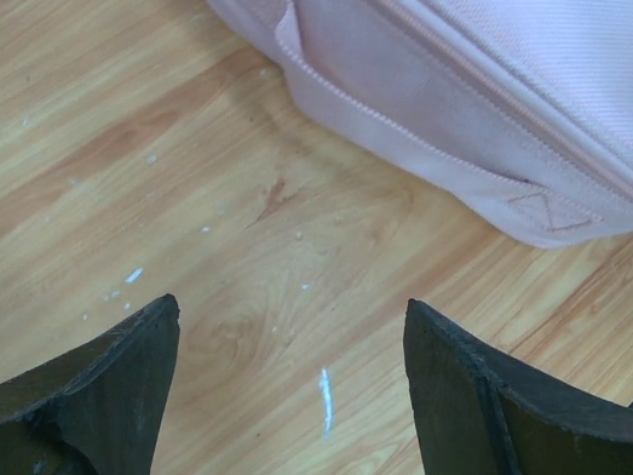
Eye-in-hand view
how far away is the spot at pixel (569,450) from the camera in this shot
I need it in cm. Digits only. 6.3
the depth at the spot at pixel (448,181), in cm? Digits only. 24.5
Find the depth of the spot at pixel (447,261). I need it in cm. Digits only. 27.2
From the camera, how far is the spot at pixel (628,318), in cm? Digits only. 29.6
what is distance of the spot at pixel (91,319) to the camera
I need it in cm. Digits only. 22.4
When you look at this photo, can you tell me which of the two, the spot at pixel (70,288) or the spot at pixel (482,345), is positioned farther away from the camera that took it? spot at pixel (70,288)
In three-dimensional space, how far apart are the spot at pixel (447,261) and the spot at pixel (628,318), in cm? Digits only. 11.4
